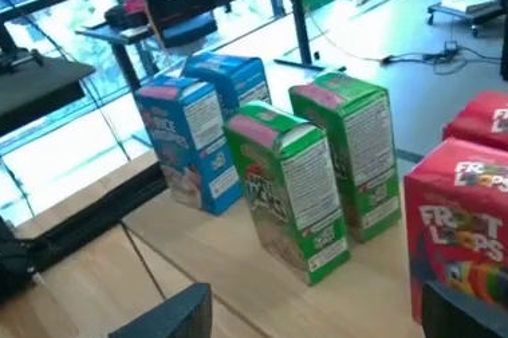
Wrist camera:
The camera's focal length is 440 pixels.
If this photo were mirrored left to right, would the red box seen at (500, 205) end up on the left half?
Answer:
Yes.
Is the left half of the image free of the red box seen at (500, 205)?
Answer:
Yes.
